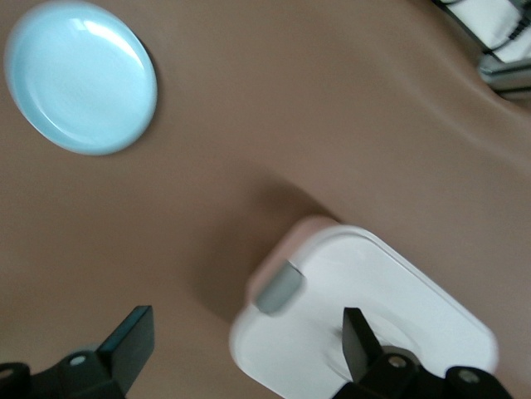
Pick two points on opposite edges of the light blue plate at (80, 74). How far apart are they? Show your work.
True size ≈ 18.5 cm
Edge pixels: (32, 125), (129, 28)
Size in pixels = sqrt((129 - 32)^2 + (125 - 28)^2) = 137 px
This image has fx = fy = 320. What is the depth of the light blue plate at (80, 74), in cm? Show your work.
Distance from the camera = focal length * true size / size in pixels = 320 * 18.5 / 137 = 43.2 cm
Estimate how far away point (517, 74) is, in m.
0.43
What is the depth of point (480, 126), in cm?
50.8
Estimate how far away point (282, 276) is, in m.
0.37
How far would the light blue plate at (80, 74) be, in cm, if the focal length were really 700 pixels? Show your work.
Distance from the camera = focal length * true size / size in pixels = 700 * 18.5 / 137 = 94.5 cm
